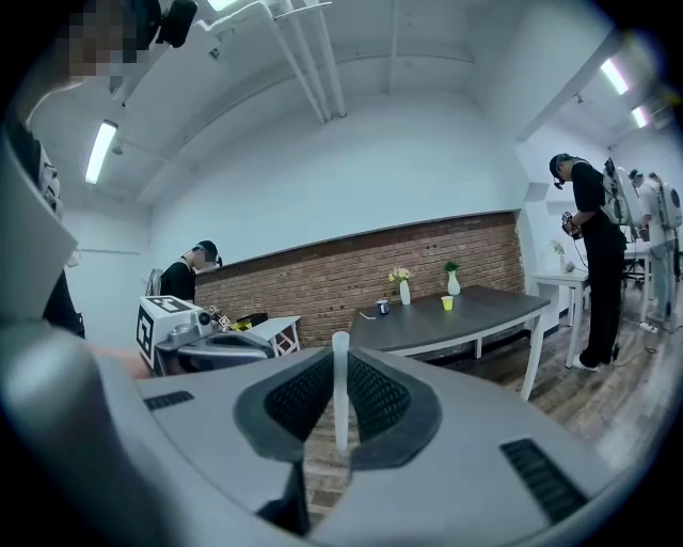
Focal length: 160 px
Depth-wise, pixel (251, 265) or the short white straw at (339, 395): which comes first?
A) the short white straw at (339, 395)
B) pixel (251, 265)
A) the short white straw at (339, 395)
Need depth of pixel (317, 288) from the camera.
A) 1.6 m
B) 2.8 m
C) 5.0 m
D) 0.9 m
A) 1.6 m
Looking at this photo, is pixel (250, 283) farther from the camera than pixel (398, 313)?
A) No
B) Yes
B) Yes
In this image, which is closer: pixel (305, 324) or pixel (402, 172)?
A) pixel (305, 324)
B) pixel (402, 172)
B) pixel (402, 172)
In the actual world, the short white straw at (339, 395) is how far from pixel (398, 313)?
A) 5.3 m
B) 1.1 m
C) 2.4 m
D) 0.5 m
B) 1.1 m
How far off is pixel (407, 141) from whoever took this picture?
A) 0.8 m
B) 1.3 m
B) 1.3 m
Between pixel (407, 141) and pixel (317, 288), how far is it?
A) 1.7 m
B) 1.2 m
A) 1.7 m
